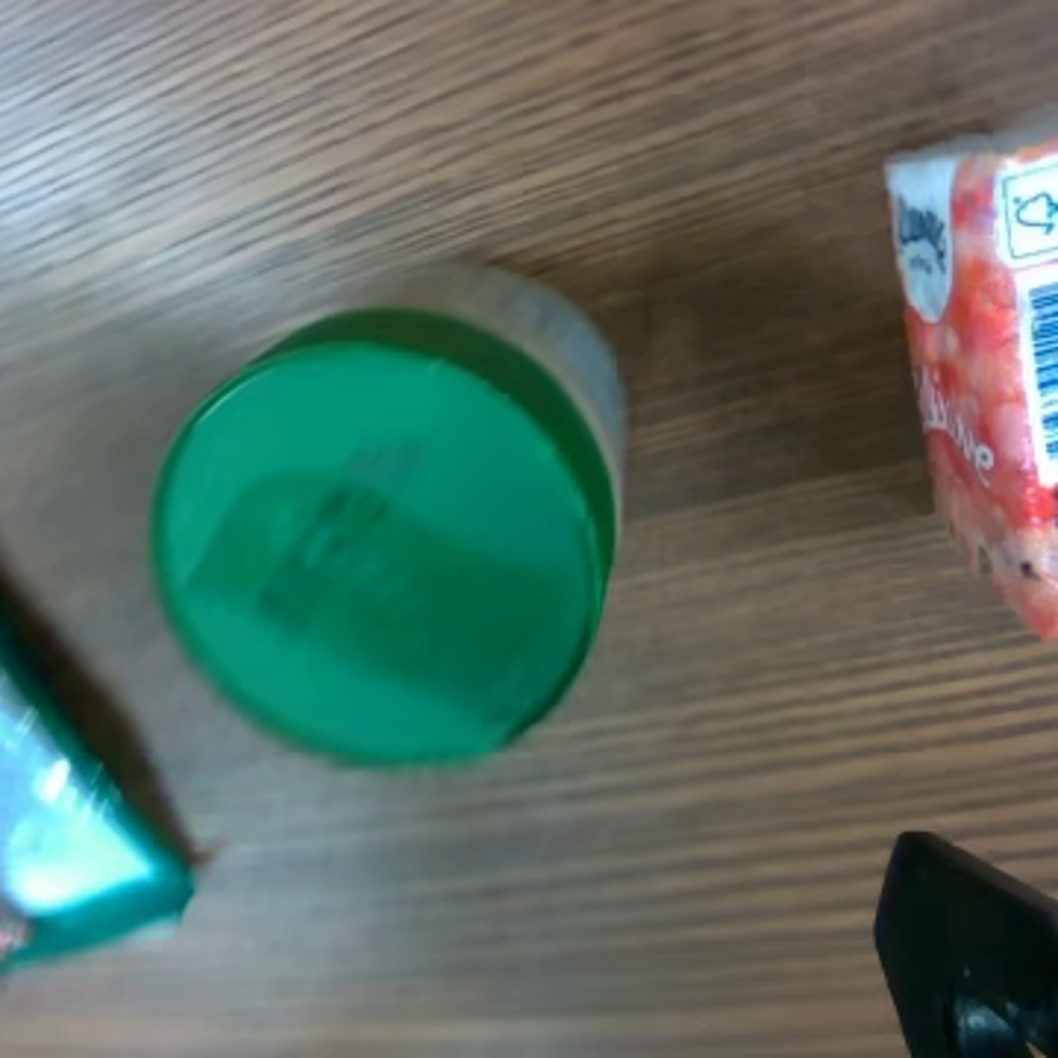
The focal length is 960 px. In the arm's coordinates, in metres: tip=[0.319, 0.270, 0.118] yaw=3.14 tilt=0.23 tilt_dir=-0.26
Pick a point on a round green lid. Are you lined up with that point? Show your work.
Round green lid: pixel (386, 533)
Spot straight below the gripper: (488, 666)
Gap right in the picture: about -0.015 m
Gap up in the picture: about 0.019 m
Picture right, in the arm's axes = (cos(yaw), sin(yaw)) = (cos(3.14), sin(3.14)) = (-1.000, 0.002)
Picture up, in the arm's axes = (-sin(yaw), cos(yaw)) = (-0.002, -1.000)
Move = gap right * picture right + gap up * picture up = -0.015 * (-1.000, 0.002) + 0.019 * (-0.002, -1.000) = (0.015, -0.019) m
Goal = tip + move = (0.319, 0.270) + (0.015, -0.019) = (0.334, 0.251) m
Distance to move = sqrt(0.015^2 + (-0.019)^2) = 0.024 m
Lined up (within 0.02 m)? 0.024 >= 0.02, so no
